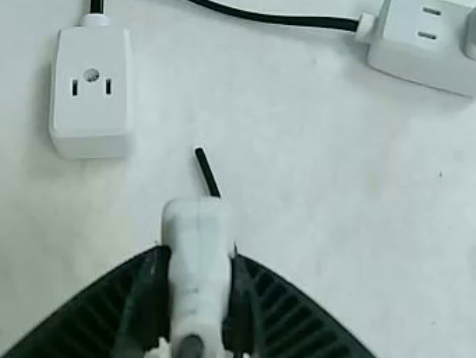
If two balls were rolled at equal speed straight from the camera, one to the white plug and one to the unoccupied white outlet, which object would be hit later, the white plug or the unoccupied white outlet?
The unoccupied white outlet
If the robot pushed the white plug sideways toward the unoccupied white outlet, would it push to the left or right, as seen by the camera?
Left
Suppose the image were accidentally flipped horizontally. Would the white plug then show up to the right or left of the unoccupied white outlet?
Left
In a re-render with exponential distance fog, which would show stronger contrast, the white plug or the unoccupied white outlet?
The white plug
